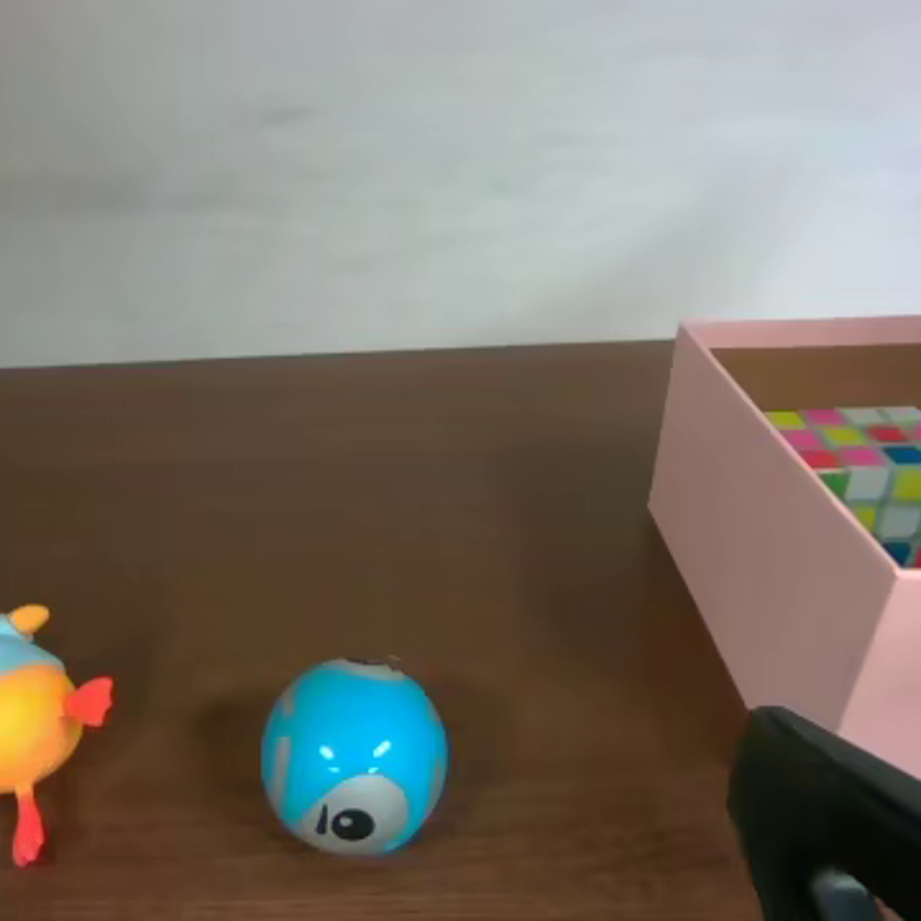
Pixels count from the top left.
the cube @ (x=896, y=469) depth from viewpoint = 34.5 centimeters
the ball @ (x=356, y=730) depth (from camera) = 24.4 centimeters
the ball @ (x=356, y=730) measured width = 5.6 centimeters
